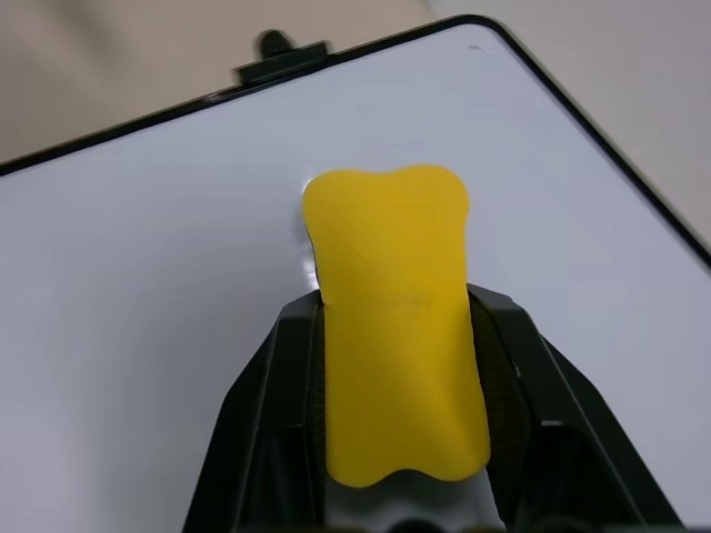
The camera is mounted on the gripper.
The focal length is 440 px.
(1) Find the distance between point x=336, y=434 and the camera. I need it in m.
Solution: about 0.081 m
(2) Let me know whether the eraser at x=392, y=334 is farther from the camera than 0.21 m.
Solution: no
(3) Tell me how far into the scene point x=268, y=80 sits, measured from the camera. I need it in m.
Solution: about 0.128 m
(4) The eraser at x=392, y=334 and point x=336, y=434: distance, in m?
Solution: about 0.021 m
